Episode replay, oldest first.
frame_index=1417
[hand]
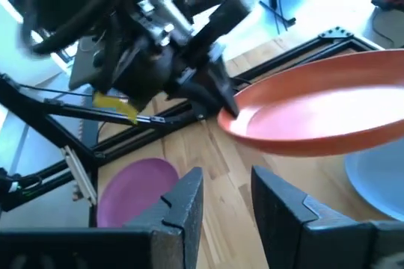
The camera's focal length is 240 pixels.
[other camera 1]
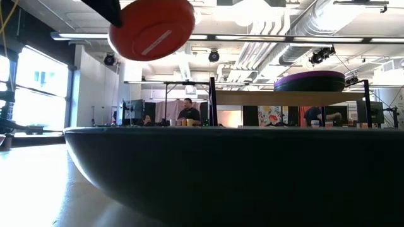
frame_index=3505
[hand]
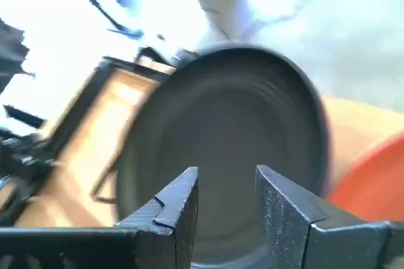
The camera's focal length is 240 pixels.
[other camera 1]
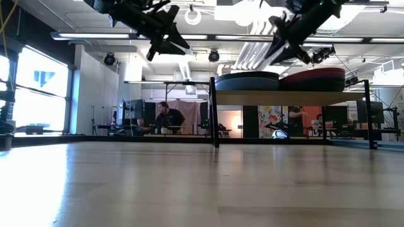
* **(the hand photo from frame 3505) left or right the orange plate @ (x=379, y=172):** right
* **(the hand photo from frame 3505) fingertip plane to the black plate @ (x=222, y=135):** 10.2 centimetres
